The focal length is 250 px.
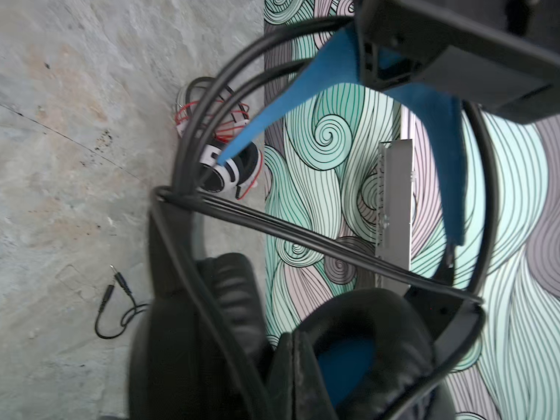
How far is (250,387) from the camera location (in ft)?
0.24

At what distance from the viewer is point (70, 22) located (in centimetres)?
32.1

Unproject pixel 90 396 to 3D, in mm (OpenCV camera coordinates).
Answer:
(-259, 239, 362)

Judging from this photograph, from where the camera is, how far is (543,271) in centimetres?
47.6

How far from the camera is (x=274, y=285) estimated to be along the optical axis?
772mm

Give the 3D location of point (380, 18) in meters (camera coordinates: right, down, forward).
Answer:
(0.022, -0.039, 0.053)

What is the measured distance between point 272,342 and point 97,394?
0.50 m

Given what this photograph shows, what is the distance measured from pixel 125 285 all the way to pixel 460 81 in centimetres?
45.7

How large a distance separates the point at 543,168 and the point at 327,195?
0.45m

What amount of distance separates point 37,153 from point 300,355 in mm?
376

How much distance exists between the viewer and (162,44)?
432 millimetres

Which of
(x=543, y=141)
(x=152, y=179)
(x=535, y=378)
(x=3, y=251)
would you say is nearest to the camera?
(x=3, y=251)

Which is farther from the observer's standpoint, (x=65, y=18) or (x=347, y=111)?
(x=347, y=111)

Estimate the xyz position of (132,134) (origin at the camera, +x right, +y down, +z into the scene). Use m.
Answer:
(-0.227, -0.110, 0.395)

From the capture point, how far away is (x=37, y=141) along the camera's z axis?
0.987 ft

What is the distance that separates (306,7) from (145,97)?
0.53 meters

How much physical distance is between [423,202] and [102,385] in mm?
670

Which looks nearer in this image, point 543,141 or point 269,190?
point 543,141

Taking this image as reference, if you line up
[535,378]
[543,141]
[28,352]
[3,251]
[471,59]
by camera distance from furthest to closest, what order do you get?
[535,378]
[543,141]
[28,352]
[3,251]
[471,59]

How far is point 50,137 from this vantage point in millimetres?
311

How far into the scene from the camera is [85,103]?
0.34 meters

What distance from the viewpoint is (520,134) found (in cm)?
47.8

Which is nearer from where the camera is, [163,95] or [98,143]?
[98,143]
